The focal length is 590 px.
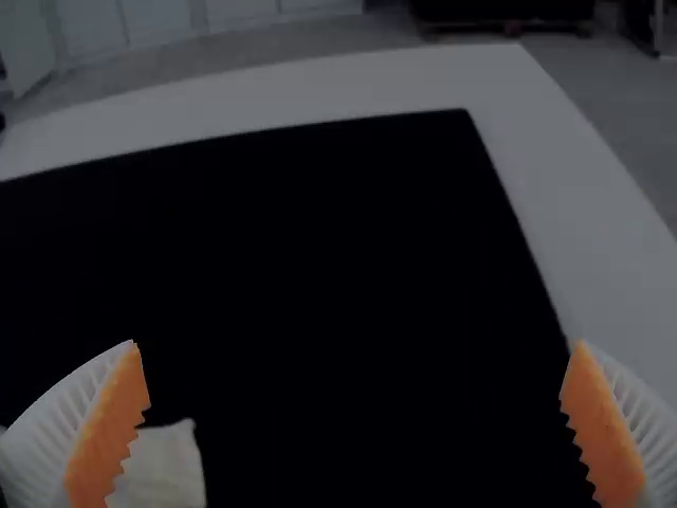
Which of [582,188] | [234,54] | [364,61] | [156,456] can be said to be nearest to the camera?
[156,456]

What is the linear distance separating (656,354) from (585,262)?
0.125 meters

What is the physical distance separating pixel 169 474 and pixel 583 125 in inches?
25.43

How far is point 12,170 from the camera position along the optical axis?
0.801m

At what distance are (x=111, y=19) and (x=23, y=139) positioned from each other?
2.705 meters

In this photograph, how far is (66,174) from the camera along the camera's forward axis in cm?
73.1

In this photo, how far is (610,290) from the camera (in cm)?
49.0

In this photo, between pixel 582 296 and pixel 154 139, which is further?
pixel 154 139

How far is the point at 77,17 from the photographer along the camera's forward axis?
118.94 inches

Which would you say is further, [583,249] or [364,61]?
[364,61]

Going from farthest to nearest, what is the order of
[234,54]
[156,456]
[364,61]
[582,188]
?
[234,54], [364,61], [582,188], [156,456]

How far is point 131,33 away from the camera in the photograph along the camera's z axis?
317.3 cm

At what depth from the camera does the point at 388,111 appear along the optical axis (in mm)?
766

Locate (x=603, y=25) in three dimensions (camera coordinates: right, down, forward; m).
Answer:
(1.614, -1.500, 3.033)

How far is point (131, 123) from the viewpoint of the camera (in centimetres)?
84.3

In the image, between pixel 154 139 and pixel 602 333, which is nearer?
pixel 602 333

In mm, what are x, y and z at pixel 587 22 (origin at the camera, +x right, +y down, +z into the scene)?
(1432, -1437, 2903)

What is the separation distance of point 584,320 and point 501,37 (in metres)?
2.782

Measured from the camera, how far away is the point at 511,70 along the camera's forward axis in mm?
843

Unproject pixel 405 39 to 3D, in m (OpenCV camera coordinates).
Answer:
(0.312, -1.182, 2.859)

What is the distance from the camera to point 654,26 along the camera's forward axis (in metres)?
2.527

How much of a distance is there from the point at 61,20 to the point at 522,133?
3393 mm

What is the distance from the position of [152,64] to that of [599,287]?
3077mm
